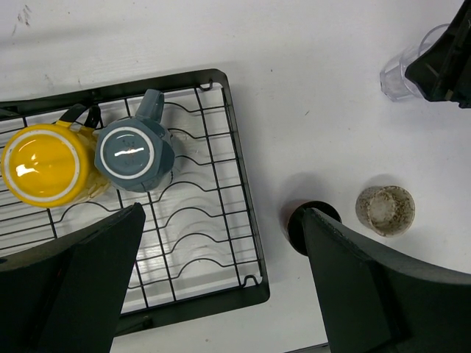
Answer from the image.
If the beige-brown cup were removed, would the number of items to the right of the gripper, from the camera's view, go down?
yes
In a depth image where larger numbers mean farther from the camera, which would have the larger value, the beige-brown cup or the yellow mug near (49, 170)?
the beige-brown cup
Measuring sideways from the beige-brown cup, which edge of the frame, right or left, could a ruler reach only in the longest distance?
left
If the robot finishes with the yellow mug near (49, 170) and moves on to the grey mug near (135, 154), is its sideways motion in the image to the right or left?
right
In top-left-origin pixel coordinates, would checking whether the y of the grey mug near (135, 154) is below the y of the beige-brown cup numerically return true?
yes
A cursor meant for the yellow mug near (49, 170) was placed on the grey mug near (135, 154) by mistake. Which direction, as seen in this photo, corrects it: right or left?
left
